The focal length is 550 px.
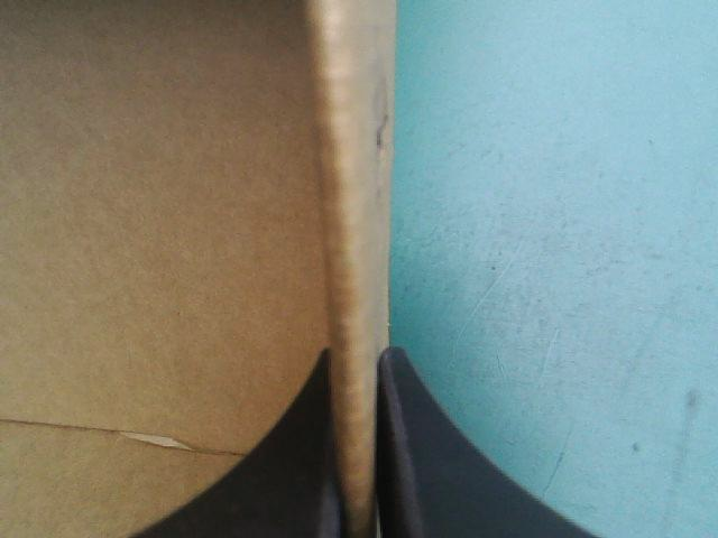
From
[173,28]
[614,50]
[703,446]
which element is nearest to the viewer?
[173,28]

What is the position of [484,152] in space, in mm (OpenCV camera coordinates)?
(79, -56, 347)

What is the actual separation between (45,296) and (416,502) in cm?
19.5

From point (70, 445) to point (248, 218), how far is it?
12.9 centimetres

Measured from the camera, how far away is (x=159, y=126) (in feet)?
0.61

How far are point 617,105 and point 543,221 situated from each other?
0.09 metres

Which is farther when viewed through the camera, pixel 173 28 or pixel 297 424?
pixel 173 28

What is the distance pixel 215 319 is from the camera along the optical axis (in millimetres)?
206

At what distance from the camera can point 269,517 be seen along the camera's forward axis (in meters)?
0.06

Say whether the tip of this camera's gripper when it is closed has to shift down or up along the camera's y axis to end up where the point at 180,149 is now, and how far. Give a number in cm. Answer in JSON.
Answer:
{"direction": "up", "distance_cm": 6.4}

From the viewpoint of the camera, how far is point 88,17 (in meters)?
0.18

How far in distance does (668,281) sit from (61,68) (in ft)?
1.00

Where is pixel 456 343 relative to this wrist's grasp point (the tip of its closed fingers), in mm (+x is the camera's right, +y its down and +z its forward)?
(55, 26, 197)

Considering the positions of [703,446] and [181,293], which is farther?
[703,446]

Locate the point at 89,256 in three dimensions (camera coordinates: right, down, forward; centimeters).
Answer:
(-9.9, 0.5, 20.7)

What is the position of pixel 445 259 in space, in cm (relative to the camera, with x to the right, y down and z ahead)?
(5.4, 1.0, 33.4)

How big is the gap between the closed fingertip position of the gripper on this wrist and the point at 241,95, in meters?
0.11

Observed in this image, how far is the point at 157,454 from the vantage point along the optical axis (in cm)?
22.5

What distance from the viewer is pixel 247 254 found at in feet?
0.64

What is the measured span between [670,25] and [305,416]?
36.3 centimetres

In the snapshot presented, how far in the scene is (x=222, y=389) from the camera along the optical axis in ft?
0.70

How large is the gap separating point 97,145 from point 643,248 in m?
0.28

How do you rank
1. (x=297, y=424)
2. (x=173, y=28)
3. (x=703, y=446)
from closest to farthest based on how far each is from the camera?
(x=297, y=424)
(x=173, y=28)
(x=703, y=446)

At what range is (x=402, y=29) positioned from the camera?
0.38m

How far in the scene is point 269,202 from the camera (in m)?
0.19

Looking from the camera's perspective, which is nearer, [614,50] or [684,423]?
[684,423]

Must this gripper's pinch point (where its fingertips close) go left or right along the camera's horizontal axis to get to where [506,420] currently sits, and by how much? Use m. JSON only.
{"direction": "right", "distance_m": 0.079}
